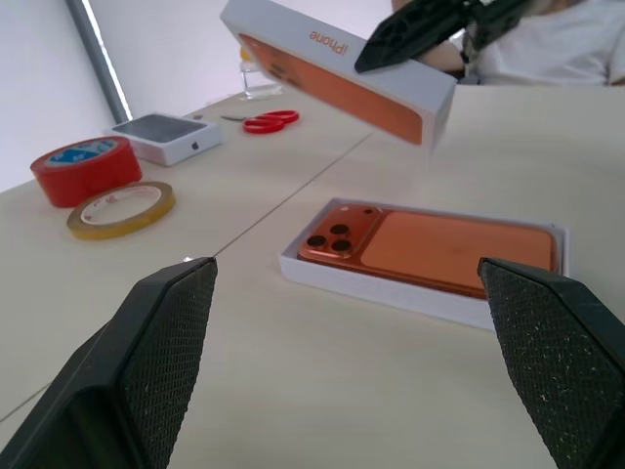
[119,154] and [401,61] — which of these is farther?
[119,154]

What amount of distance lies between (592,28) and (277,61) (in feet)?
3.35

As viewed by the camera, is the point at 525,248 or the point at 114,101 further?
the point at 114,101

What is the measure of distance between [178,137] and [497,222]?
0.41 metres

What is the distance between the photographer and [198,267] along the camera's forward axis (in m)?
0.09

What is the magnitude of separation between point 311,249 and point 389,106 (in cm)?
11.8

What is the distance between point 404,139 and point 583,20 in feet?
3.13

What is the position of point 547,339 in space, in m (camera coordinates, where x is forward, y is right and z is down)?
(0.074, 0.045, 0.020)

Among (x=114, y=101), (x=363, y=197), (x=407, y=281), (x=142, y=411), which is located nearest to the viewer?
(x=142, y=411)

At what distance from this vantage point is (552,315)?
72 mm

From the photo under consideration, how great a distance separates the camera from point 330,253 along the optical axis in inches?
10.12

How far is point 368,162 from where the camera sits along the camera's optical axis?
422 mm

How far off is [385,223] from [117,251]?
0.766 feet

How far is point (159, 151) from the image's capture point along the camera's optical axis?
49.7cm

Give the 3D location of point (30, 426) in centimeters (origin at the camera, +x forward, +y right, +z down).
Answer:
(5.3, -3.9, 2.6)

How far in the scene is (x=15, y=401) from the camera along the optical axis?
0.709ft

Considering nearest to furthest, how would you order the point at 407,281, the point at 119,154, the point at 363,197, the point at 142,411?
the point at 142,411, the point at 407,281, the point at 363,197, the point at 119,154

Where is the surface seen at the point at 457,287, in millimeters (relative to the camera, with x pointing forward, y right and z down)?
(215, 82, 28)

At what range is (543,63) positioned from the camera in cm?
98.2

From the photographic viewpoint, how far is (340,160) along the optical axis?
1.442ft

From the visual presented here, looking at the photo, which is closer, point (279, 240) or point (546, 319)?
point (546, 319)

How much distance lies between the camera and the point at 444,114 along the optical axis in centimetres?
27.8

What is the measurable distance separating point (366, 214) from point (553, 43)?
100.3 cm
